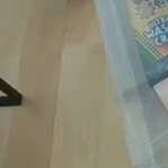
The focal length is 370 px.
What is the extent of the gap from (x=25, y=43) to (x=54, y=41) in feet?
0.12

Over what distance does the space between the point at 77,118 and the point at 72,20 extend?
11.4 cm

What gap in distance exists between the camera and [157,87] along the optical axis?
1.132ft

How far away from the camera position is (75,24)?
40.4cm

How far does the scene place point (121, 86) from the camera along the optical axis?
36.1 centimetres

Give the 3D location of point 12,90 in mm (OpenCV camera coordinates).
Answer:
(-72, 7, 368)

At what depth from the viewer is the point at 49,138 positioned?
0.36m

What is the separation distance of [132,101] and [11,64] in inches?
5.65

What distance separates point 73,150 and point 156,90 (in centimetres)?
9.5

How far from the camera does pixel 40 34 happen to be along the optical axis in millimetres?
414

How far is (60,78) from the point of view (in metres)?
0.39

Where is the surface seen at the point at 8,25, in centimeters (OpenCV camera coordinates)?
(-9.2, -7.1, 43.2)

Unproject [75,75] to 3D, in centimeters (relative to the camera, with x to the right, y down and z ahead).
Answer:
(-1.0, -1.0, 38.2)

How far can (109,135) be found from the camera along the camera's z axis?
34.8 cm

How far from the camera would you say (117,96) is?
361 mm

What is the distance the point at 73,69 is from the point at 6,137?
9.9cm

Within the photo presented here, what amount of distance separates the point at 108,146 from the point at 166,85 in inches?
3.01

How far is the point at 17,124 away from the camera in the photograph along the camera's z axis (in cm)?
37.9
